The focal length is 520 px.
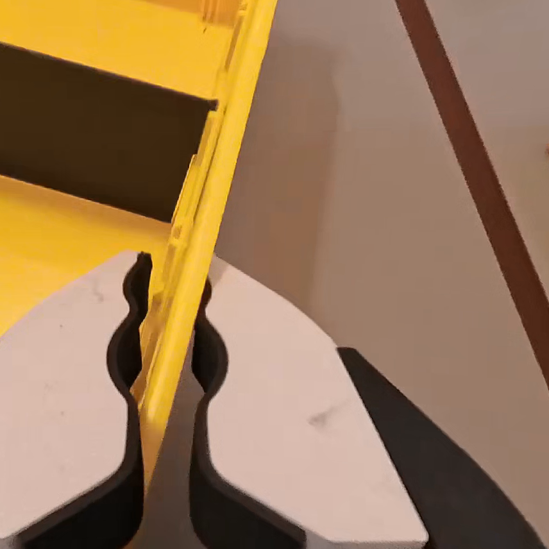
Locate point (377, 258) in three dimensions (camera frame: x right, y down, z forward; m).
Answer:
(0.042, -0.007, 0.248)

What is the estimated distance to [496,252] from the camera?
0.884 ft

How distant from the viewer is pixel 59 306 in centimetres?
9.8

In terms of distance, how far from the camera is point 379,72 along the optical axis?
0.302m

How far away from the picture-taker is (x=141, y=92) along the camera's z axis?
0.513 ft

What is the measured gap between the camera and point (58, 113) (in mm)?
169

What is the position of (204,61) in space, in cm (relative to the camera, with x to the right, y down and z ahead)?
(-3.9, -10.8, 26.3)

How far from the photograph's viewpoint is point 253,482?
71 mm

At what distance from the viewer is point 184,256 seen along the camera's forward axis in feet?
0.396

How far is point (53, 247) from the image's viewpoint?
201 millimetres

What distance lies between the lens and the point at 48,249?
0.655ft

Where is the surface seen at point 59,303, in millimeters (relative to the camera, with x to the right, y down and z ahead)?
(-44, 6, 99)
